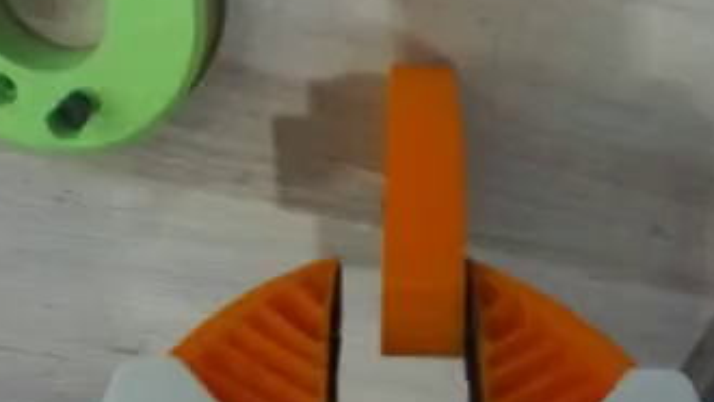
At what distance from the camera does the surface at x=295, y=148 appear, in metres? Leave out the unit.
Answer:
0.264
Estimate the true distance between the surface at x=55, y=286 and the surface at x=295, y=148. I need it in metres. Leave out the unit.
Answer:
0.104
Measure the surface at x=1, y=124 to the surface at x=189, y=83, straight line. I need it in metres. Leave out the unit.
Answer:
0.056
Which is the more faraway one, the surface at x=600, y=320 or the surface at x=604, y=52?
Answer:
surface at x=600, y=320
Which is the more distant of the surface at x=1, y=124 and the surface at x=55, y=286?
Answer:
surface at x=55, y=286
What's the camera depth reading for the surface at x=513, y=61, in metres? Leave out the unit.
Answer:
0.250
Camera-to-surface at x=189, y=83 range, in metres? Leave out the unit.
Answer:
0.237
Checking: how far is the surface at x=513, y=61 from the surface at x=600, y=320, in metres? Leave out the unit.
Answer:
0.109
